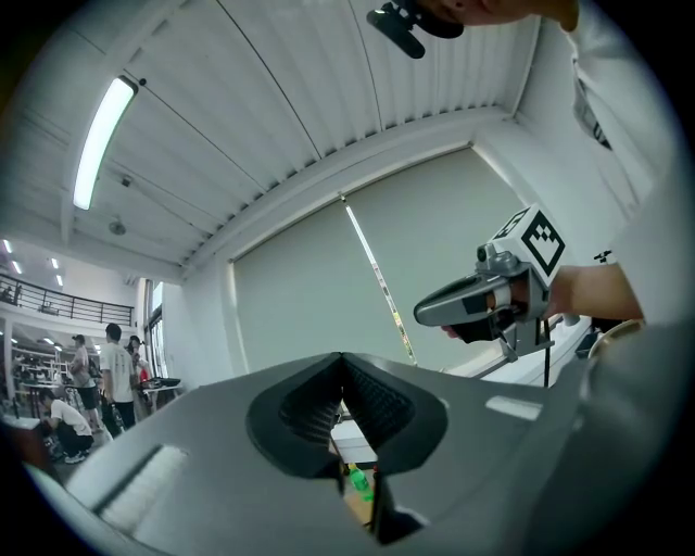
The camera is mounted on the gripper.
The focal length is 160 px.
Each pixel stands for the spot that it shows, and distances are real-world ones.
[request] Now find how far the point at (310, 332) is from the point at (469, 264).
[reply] Straight-line distance, the point at (469, 264) to the point at (310, 332): 1.58 m.
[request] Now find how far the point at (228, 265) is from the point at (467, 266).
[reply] Straight-line distance, the point at (467, 266) to the point at (228, 265): 2.82 m.
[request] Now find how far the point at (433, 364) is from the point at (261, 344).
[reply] Straight-line distance, the point at (261, 344) to the point at (433, 364): 1.74 m.
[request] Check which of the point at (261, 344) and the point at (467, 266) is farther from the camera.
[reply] Looking at the point at (261, 344) and the point at (467, 266), the one further back is the point at (261, 344).
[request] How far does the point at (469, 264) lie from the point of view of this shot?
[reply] The camera sees the point at (469, 264) at a depth of 1.22 m.
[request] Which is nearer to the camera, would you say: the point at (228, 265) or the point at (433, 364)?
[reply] Depth-wise, of the point at (228, 265) and the point at (433, 364), the nearer is the point at (433, 364).
